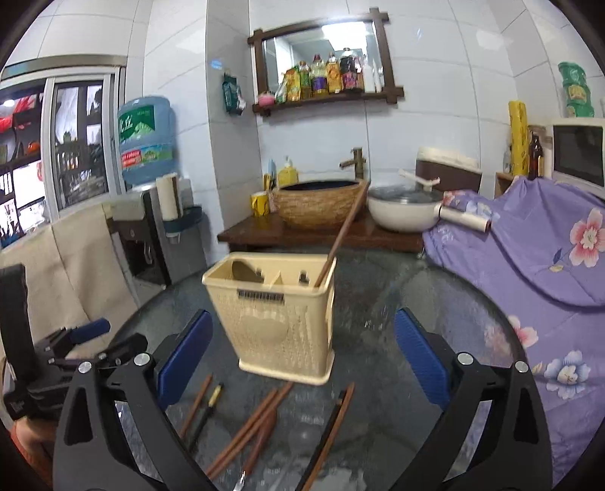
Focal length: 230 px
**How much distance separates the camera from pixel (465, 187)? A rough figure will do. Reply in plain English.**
The range from the camera to pixel (465, 187) is 74 cm.

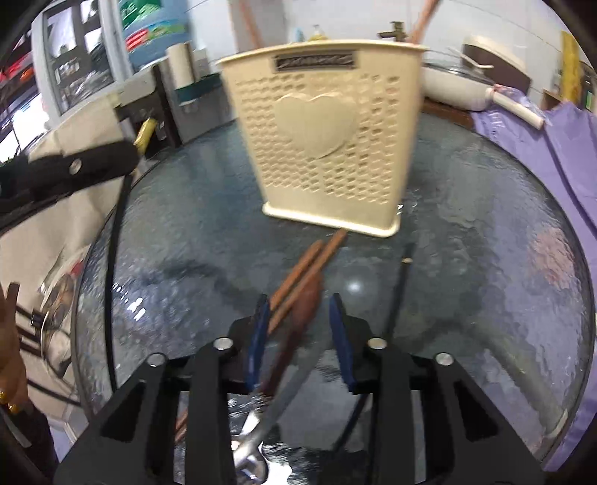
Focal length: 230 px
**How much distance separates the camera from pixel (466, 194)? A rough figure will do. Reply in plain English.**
The range from the camera to pixel (466, 194) is 22 cm.

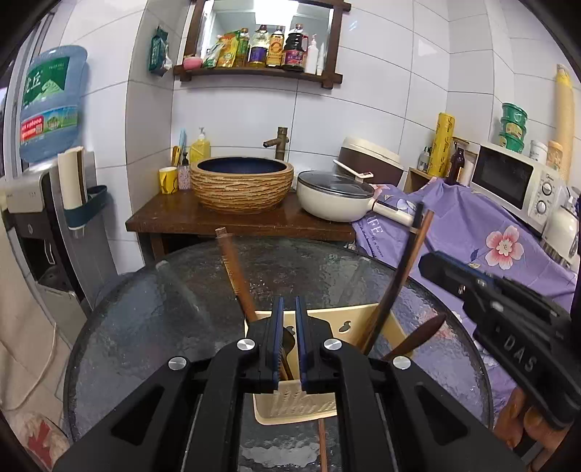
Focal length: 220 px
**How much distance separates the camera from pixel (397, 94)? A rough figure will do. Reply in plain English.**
The range from the camera to pixel (397, 94) is 88 cm.

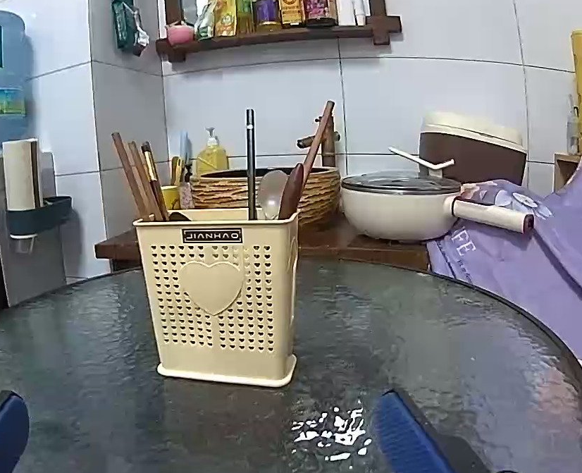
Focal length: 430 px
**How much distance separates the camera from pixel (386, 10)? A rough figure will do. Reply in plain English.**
The range from the camera to pixel (386, 10) is 118 cm.

